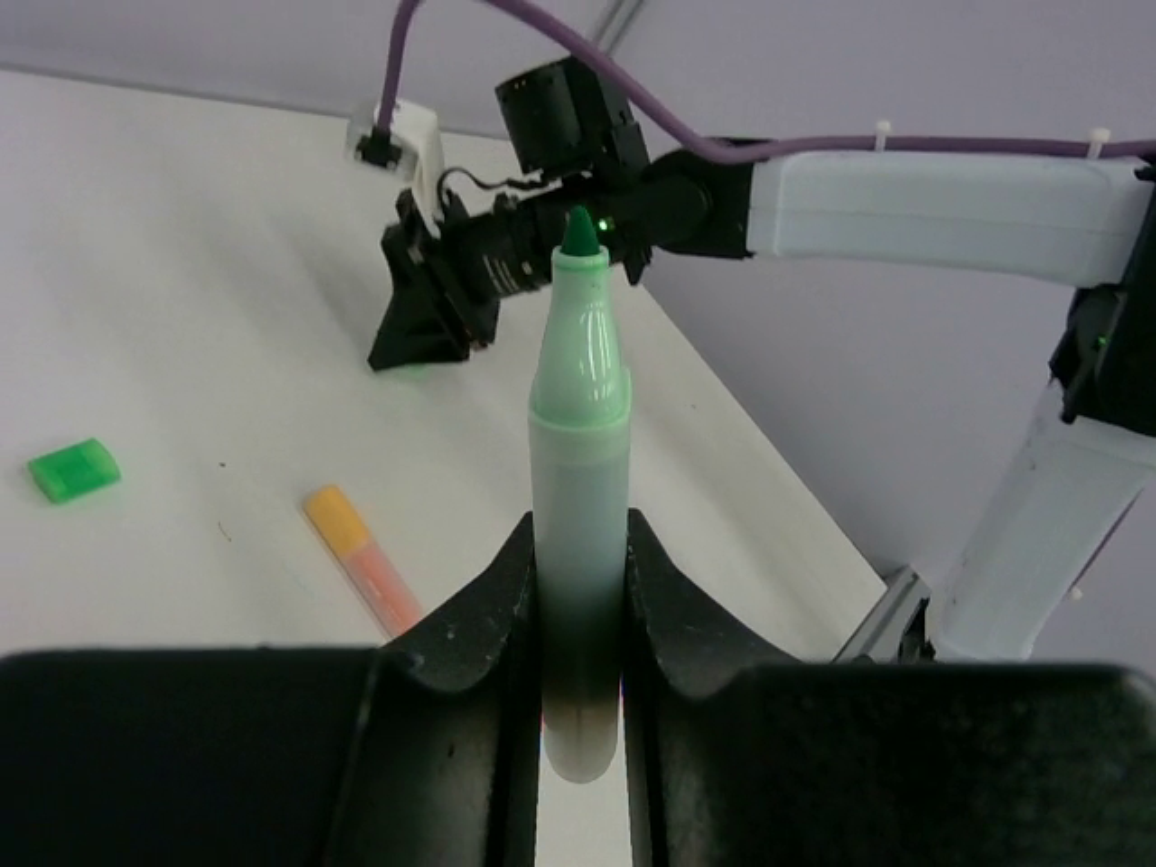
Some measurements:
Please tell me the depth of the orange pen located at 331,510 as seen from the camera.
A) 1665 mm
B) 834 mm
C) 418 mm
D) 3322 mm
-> C) 418 mm
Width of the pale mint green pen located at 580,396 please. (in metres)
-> 0.014 m
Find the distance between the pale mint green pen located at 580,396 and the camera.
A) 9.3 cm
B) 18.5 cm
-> A) 9.3 cm
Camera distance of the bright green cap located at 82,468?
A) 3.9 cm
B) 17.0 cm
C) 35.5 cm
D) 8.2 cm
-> C) 35.5 cm
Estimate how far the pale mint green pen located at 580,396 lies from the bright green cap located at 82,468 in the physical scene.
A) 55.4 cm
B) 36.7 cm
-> B) 36.7 cm
